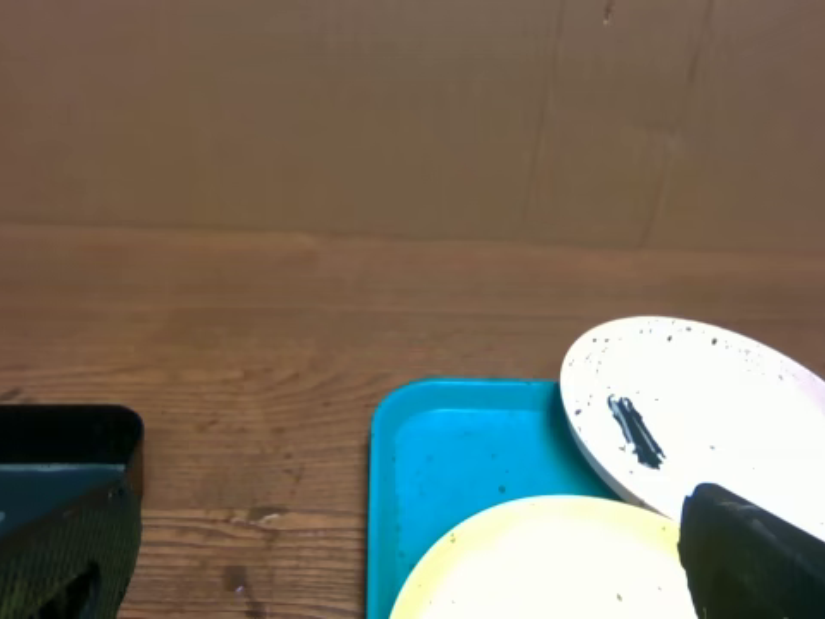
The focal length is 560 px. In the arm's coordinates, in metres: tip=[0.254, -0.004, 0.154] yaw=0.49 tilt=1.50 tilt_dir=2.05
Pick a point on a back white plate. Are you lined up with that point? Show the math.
Back white plate: at (726, 429)
Where the gripper would land if lowered vertically: below the image
Error right in the image ≈ 0.212 m
Error up in the image ≈ 0.200 m
Image right, in the arm's axes = (cos(yaw), sin(yaw)) = (cos(0.49), sin(0.49)) = (0.882, 0.471)
Image up, in the arm's axes = (-sin(yaw), cos(yaw)) = (-0.471, 0.882)
Move = error right × image right + error up × image up = 0.212 × (0.882, 0.471) + 0.200 × (-0.471, 0.882) = (0.093, 0.276) m
Target = tip + move = (0.254, -0.004) + (0.093, 0.276) = (0.347, 0.272) m
Length of the move = √(0.093² + 0.276²) = 0.291 m
Lined up (within 0.02 m)? 0.291 ≥ 0.02, so no
